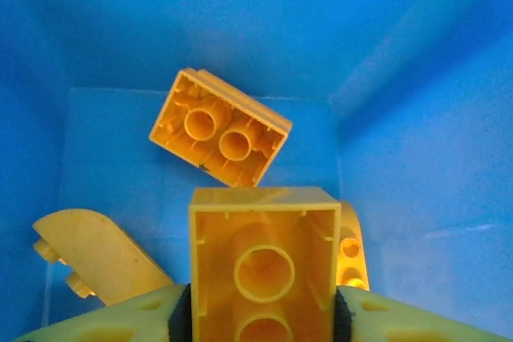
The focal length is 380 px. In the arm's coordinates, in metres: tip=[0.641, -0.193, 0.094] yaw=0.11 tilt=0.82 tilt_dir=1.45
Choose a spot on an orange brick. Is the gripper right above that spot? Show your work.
Orange brick: pixel (262, 269)
Where the gripper would land: (260, 304)
Gap right in the picture ≈ -0.001 m
Gap up in the picture ≈ 0.008 m
Picture right, in the arm's axes = (cos(yaw), sin(yaw)) = (cos(0.11), sin(0.11)) = (0.994, 0.110)
Picture up, in the arm's axes = (-sin(yaw), cos(yaw)) = (-0.110, 0.994)
Move = gap right * picture right + gap up * picture up = -0.001 * (0.994, 0.110) + 0.008 * (-0.110, 0.994) = (-0.002, 0.008) m
Target = tip + move = (0.641, -0.193) + (-0.002, 0.008) = (0.639, -0.185) m
Length of the move = sqrt((-0.002)^2 + 0.008^2) = 0.008 m
Lined up (within 0.02 m)? 0.008 < 0.02, so yes
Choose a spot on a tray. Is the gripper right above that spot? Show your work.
Tray: pixel (427, 129)
Where the gripper would land: (260, 304)
Gap right in the picture ≈ 0.056 m
Gap up in the picture ≈ 0.053 m
Picture right, in the arm's axes = (cos(yaw), sin(yaw)) = (cos(0.11), sin(0.11)) = (0.994, 0.110)
Picture up, in the arm's axes = (-sin(yaw), cos(yaw)) = (-0.110, 0.994)
Move = gap right * picture right + gap up * picture up = 0.056 * (0.994, 0.110) + 0.053 * (-0.110, 0.994) = (0.050, 0.059) m
Target = tip + move = (0.641, -0.193) + (0.050, 0.059) = (0.691, -0.134) m
Length of the move = sqrt(0.050^2 + 0.059^2) = 0.077 m
Lined up (within 0.02 m)? 0.077 >= 0.02, so no
